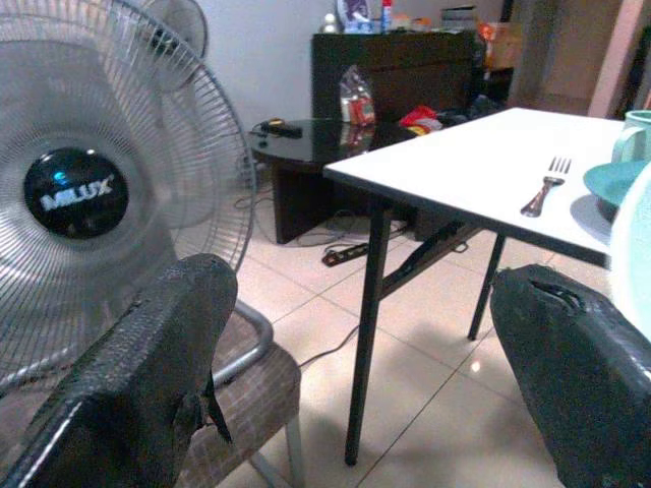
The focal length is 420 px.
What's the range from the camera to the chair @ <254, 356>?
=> 55.8 centimeters
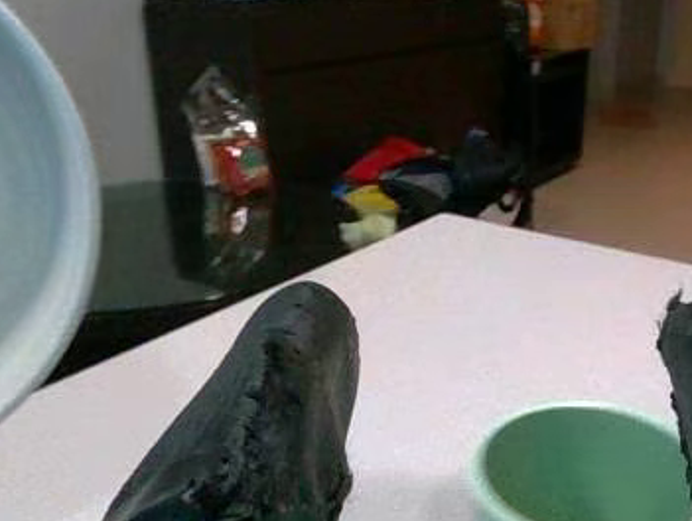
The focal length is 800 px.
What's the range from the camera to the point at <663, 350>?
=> 9.3 centimeters
